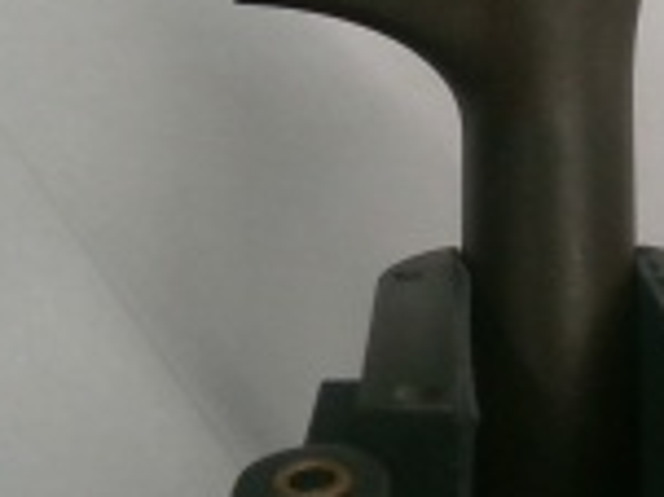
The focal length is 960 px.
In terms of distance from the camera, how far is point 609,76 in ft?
0.288

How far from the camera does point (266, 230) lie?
0.682 ft

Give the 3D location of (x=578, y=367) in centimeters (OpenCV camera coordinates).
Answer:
(2.2, 1.0, 8.2)

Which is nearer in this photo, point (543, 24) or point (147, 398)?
point (543, 24)

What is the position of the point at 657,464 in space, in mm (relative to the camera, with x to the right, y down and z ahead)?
(28, 19, 79)

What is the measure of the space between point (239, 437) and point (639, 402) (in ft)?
0.377

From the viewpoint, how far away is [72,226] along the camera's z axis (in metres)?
0.208

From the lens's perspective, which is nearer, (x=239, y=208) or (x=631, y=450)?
(x=631, y=450)

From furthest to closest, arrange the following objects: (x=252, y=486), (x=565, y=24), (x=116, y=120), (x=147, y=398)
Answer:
(x=116, y=120), (x=147, y=398), (x=565, y=24), (x=252, y=486)

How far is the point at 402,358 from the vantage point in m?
0.076

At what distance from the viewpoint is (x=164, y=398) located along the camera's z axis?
7.51 inches

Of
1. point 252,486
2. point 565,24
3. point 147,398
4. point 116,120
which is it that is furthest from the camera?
point 116,120

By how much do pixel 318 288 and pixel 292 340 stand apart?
0.042 feet

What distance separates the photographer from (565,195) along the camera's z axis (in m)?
0.085

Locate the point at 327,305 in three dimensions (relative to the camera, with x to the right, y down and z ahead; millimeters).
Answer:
(0, 12, 200)

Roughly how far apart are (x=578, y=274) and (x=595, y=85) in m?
0.018

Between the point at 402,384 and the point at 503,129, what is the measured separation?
28 mm

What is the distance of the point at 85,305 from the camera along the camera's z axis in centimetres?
20.0

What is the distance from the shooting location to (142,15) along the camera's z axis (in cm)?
23.5

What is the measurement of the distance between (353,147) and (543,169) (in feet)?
0.440

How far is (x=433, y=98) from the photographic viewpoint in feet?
0.739

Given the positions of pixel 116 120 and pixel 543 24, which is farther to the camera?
pixel 116 120

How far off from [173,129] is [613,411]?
15.6 cm
